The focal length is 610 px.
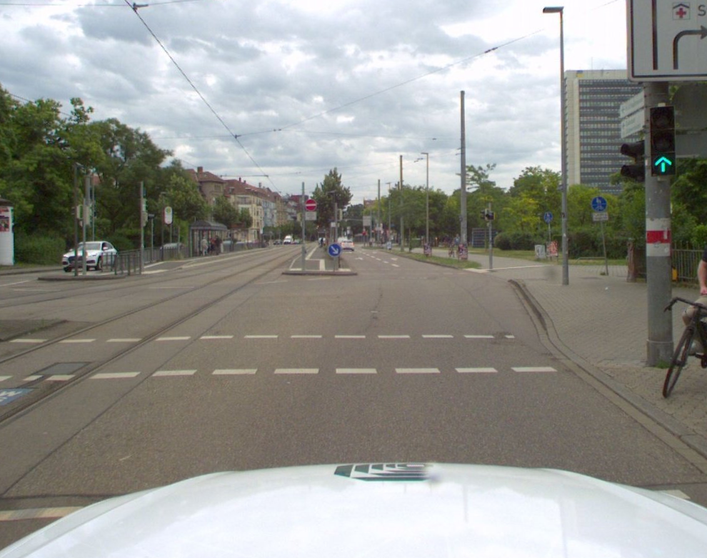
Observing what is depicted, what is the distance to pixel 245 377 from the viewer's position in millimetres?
6818

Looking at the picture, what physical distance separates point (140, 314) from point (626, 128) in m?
10.0

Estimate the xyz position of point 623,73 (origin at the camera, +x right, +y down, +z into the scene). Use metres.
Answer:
(3.05, -2.29, 6.59)

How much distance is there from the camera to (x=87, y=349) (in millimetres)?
8903

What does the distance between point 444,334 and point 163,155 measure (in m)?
59.0

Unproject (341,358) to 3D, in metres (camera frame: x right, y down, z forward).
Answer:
(-0.14, 0.99, 7.91)

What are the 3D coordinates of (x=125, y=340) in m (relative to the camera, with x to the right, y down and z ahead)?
(-3.57, 0.93, 9.77)

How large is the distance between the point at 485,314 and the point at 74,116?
42419 millimetres

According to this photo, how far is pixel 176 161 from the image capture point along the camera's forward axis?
6648 cm

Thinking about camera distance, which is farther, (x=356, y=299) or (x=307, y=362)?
(x=356, y=299)

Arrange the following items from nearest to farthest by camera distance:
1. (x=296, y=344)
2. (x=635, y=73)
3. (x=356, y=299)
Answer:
(x=635, y=73) → (x=296, y=344) → (x=356, y=299)

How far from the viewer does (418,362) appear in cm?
763

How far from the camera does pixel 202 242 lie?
52848 mm

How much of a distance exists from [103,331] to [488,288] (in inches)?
519

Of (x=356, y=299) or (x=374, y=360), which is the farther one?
(x=356, y=299)

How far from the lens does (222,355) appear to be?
26.8 ft

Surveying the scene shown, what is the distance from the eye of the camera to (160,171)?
6471 centimetres

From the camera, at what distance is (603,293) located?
15.5m

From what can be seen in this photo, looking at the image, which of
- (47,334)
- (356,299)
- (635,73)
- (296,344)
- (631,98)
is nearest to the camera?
(635,73)

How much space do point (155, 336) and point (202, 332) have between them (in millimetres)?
726

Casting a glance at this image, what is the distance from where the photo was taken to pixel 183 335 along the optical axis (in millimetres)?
10066

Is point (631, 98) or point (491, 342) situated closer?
point (631, 98)

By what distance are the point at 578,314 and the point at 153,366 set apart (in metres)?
7.87
